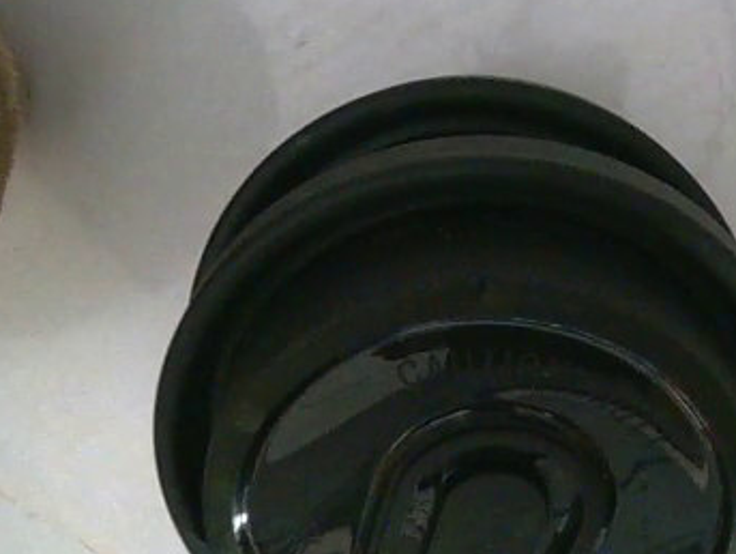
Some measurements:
Query: What's the distance to point 24,196 from the camera position? Give it in centimeters. Format: JSON
Result: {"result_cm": 17.4}
Query: am i right that point 37,207 is further from camera than point 470,106
Format: JSON
Result: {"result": true}
Query: What distance separates point 89,129 from point 436,533? Give it in centimeters. Format: JSON
Result: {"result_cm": 10.7}
